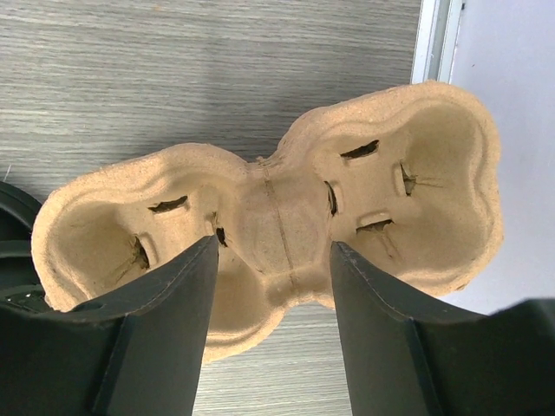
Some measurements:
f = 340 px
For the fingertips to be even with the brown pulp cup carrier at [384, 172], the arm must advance 4.2 centimeters.
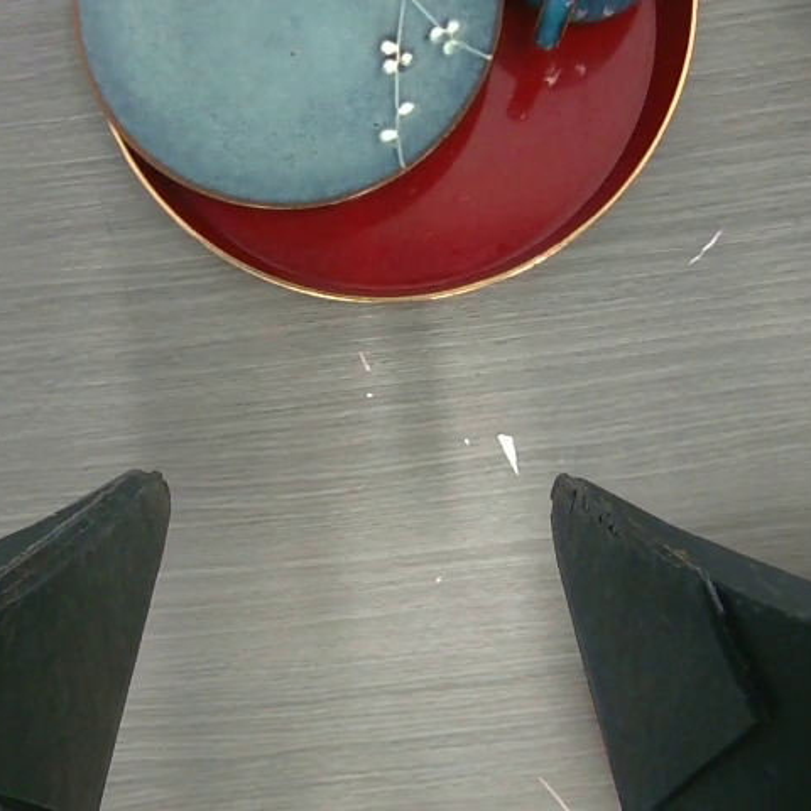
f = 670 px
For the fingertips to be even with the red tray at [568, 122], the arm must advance 25.0 centimeters.
